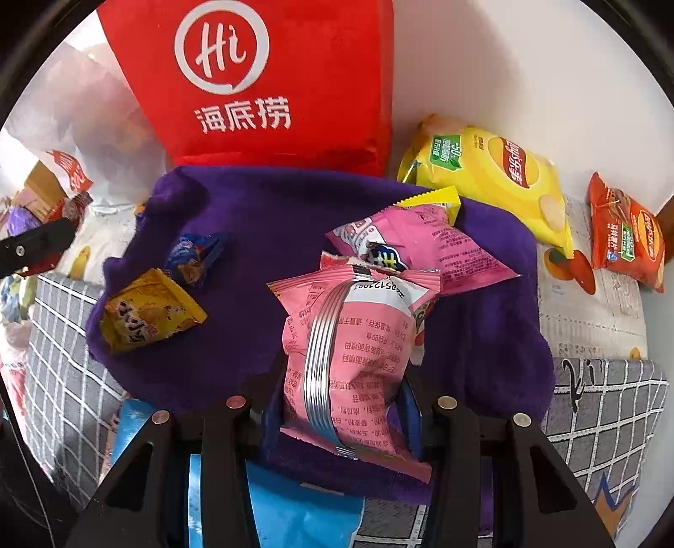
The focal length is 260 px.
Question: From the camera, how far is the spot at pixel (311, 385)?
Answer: 7.6 cm

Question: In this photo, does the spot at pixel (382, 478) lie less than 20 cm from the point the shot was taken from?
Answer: yes

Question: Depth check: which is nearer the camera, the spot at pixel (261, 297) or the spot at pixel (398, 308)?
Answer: the spot at pixel (398, 308)

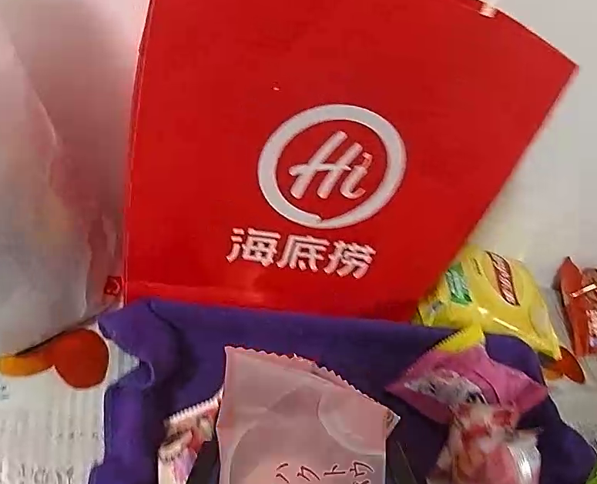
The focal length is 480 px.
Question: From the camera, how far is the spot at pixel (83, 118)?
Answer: 31.8 cm

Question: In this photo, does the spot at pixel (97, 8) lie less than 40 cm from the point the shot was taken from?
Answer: yes

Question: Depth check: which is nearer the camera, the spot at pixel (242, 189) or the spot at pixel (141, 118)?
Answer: the spot at pixel (141, 118)

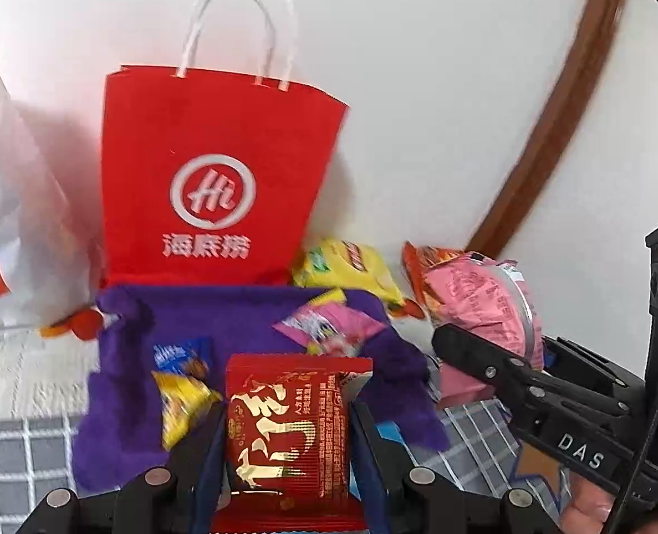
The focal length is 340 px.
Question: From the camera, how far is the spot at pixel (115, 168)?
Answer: 26.0 cm

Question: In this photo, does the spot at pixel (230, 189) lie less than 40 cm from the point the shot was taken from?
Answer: yes

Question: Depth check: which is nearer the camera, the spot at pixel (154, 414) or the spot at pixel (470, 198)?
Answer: the spot at pixel (154, 414)

